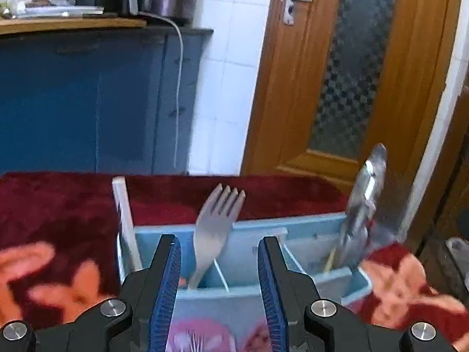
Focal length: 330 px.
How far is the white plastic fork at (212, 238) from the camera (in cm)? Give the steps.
True size: about 2.6 cm
Endpoints: (193, 230), (226, 244)
Apparent size = sqrt((226 - 193)^2 + (244 - 230)^2) = 36 px
Distance from the camera = focal length * true size / apparent size = 330 * 2.6 / 36 = 23.8 cm
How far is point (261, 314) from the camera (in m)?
0.19
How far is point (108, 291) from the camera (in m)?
0.28
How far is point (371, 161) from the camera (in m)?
0.26
